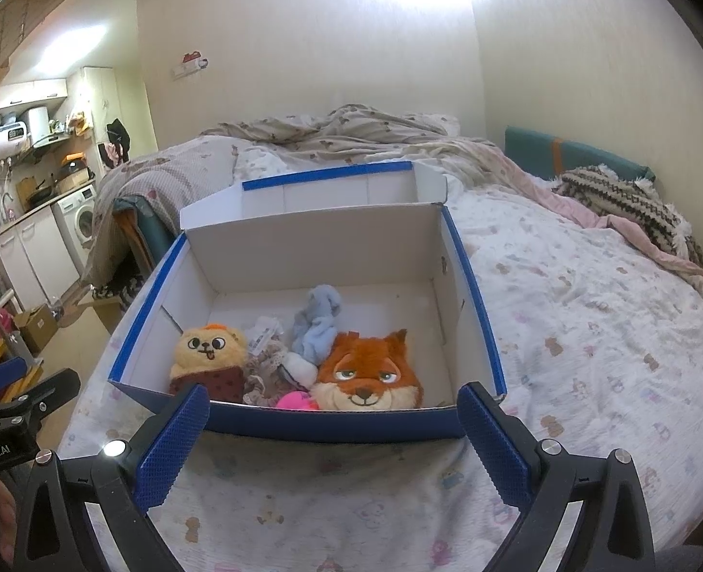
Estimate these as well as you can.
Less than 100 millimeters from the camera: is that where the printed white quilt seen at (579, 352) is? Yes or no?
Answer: no
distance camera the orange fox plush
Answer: 266 millimeters
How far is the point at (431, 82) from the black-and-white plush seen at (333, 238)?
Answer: I can't answer that: there isn't a black-and-white plush in the photo.
